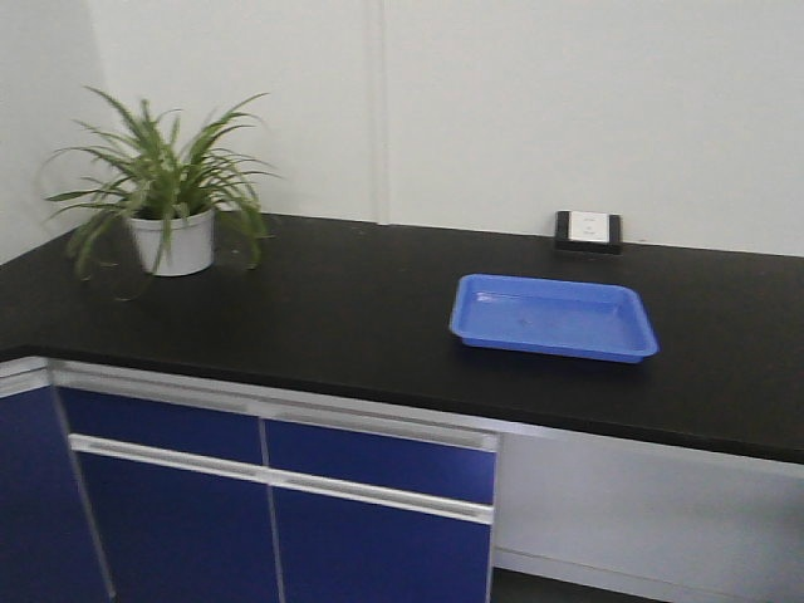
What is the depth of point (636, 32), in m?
1.299
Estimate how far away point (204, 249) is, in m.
1.431
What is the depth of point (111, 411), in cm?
108.1
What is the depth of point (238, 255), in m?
1.351
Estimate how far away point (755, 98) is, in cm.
129.8
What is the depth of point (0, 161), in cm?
132.8
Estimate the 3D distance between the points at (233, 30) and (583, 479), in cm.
132.1
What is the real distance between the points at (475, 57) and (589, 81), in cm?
25.8
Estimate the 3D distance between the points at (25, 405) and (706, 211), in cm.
146.3
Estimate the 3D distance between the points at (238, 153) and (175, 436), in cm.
80.3
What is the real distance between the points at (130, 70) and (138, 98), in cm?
6.8
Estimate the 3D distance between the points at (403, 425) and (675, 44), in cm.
98.8
